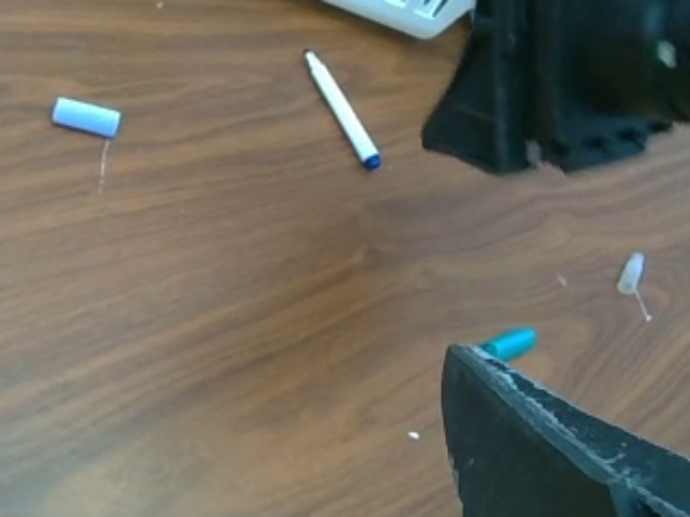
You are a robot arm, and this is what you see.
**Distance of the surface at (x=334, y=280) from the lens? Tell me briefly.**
Somewhere near 41.9 cm.

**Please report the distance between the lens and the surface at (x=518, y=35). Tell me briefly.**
Depth: 34.6 cm.

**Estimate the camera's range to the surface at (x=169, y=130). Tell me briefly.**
Looks like 41.6 cm.

